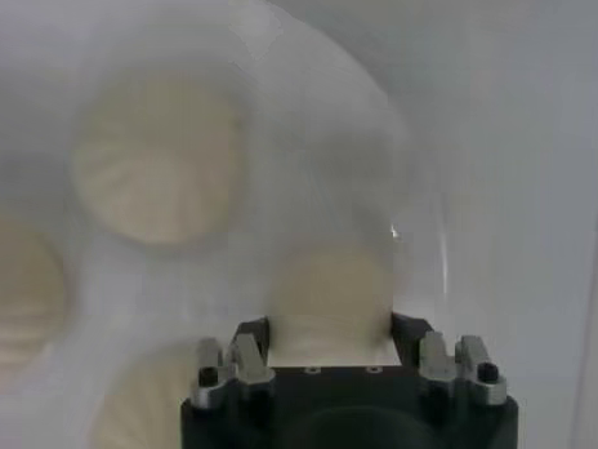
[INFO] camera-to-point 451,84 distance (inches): 10.8
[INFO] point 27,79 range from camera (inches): 7.6
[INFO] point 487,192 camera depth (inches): 11.3
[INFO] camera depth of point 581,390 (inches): 12.9
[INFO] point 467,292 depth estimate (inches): 11.3
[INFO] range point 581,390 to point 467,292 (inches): 5.7
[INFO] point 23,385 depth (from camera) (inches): 8.2
